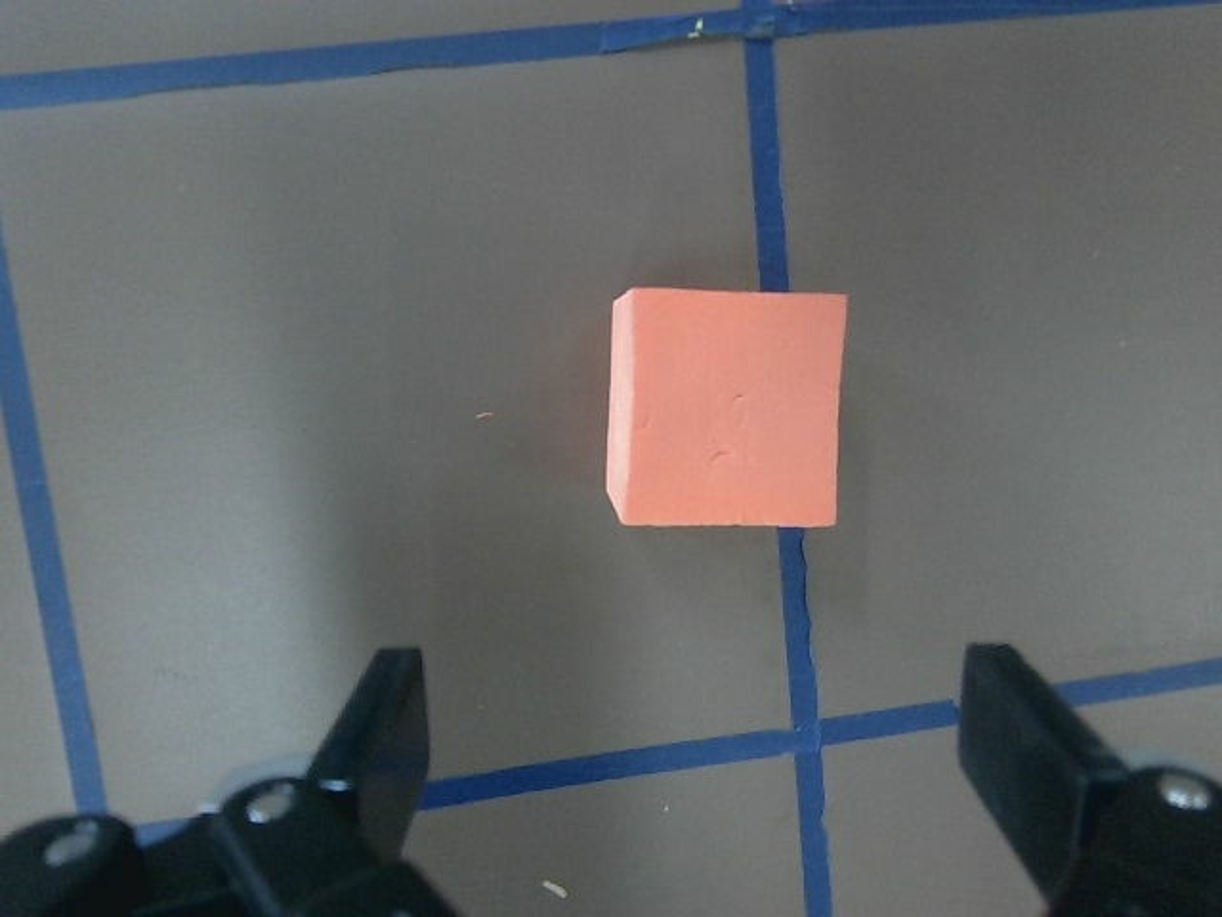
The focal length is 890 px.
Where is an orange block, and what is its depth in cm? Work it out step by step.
Pixel: (722, 377)
Endpoints: (722, 523), (730, 292)
Span in pixels = sqrt((730 - 722)^2 + (523 - 292)^2) = 231 px
Real span: about 6.1 cm
Distance = focal length * real span / span in pixels = 890 * 6.1 / 231 = 23.5 cm
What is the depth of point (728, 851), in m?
0.315
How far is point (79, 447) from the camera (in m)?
0.279
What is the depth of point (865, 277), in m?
0.296
